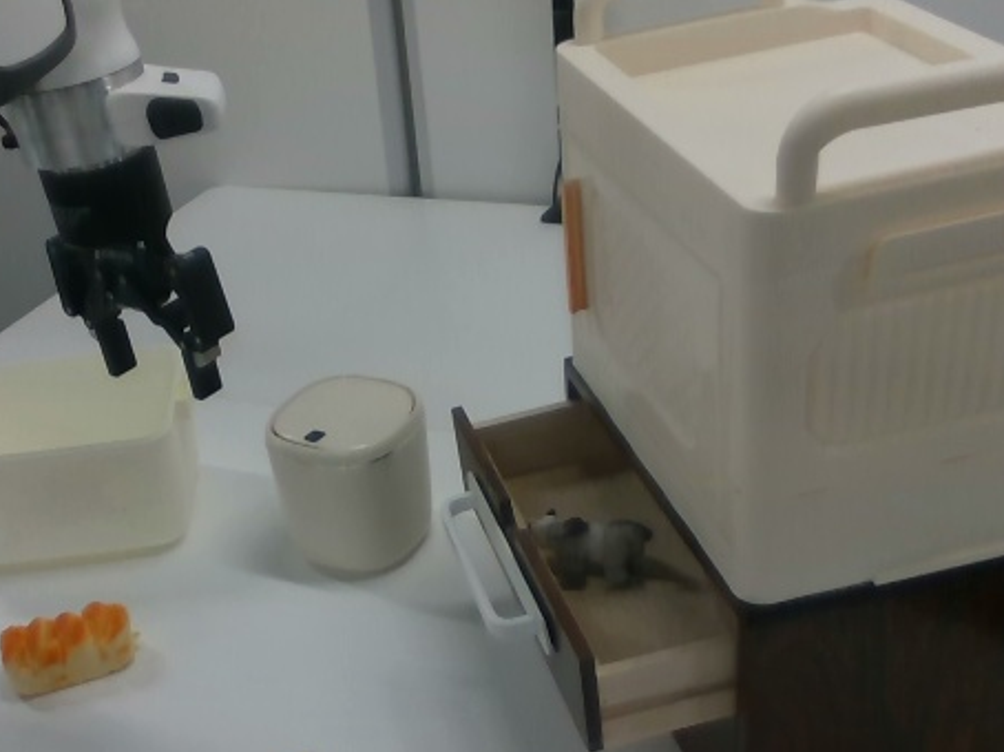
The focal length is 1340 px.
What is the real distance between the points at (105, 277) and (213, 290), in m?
0.083
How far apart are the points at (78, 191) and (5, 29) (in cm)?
12.9
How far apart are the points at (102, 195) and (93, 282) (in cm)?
8.0
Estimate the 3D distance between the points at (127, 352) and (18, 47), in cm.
27.7
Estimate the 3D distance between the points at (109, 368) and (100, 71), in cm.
22.5
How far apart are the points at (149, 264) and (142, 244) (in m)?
0.013
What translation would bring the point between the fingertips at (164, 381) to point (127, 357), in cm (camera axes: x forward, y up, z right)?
2.5, 2.0, -3.1
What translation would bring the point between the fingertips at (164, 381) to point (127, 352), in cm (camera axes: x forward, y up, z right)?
2.5, 2.3, -3.1
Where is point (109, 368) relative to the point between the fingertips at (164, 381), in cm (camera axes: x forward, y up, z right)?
1.8, 1.1, -4.2
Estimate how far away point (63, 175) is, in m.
0.852
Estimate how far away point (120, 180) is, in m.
0.826
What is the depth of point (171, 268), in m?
0.836
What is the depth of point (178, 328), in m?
0.868
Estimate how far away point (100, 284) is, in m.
0.887
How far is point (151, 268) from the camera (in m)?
0.855
